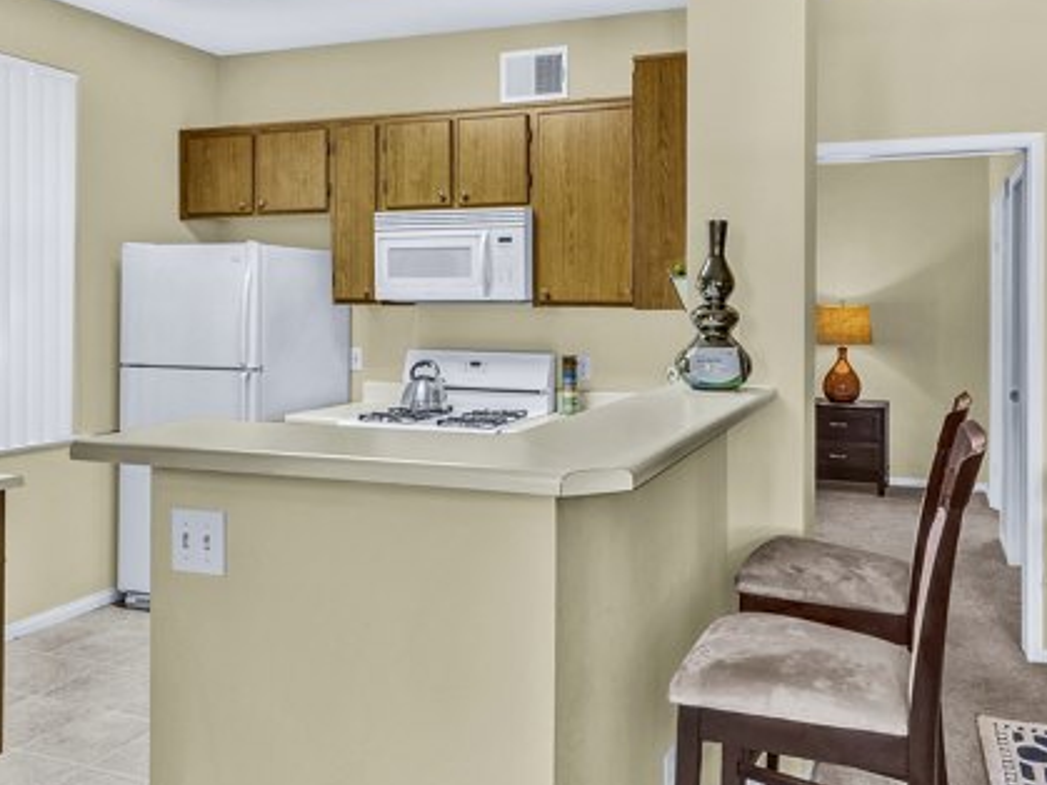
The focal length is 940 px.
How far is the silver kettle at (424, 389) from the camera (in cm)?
433.6
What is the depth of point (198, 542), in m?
1.679
